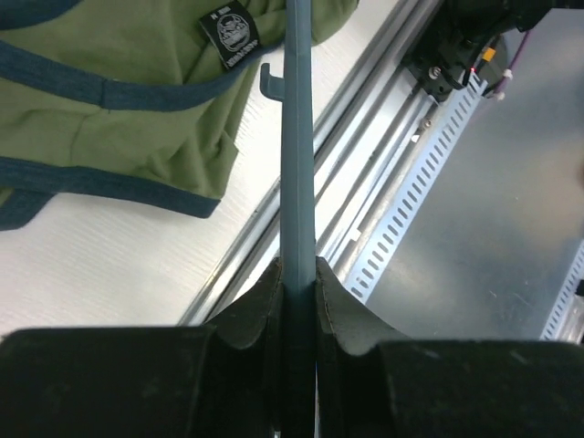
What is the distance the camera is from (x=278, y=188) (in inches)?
12.36

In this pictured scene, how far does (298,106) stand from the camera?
0.414ft

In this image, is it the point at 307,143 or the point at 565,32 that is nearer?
the point at 307,143

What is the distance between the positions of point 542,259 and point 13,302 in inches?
25.01

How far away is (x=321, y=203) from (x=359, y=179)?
0.05 metres

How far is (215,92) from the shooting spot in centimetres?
25.2

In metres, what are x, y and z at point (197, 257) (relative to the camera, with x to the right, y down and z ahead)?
(-0.079, 0.031, 0.286)

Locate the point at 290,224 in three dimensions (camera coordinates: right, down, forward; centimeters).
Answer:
(-0.2, 0.1, 11.5)

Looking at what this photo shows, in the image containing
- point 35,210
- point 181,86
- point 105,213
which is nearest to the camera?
point 35,210

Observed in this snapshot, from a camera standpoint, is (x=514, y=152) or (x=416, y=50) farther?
(x=514, y=152)

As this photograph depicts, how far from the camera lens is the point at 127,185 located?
0.23m

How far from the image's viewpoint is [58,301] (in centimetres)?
24.2

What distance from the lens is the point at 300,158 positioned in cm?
12.1

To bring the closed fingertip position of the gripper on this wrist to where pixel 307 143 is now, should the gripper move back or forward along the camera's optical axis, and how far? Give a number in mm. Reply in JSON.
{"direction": "back", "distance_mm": 26}

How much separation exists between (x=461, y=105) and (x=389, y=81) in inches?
4.37

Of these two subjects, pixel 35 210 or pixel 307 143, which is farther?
pixel 35 210

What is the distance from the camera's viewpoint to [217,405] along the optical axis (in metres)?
0.04

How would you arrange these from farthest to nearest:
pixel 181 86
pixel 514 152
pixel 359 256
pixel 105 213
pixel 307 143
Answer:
pixel 514 152, pixel 359 256, pixel 105 213, pixel 181 86, pixel 307 143

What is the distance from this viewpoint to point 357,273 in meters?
0.36

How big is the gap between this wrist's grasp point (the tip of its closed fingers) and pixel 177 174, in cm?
13.8

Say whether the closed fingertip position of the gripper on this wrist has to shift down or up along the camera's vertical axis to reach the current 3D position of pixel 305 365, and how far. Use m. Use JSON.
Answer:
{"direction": "down", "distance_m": 0.022}

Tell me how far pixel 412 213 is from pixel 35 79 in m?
0.34

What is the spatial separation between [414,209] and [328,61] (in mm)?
181

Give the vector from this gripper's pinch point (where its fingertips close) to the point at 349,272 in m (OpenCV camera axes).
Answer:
(0.052, 0.034, 0.209)

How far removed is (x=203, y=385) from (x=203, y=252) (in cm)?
25.9

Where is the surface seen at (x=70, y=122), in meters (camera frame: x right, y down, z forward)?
(-0.122, -0.053, 0.191)

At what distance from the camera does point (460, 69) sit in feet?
1.28
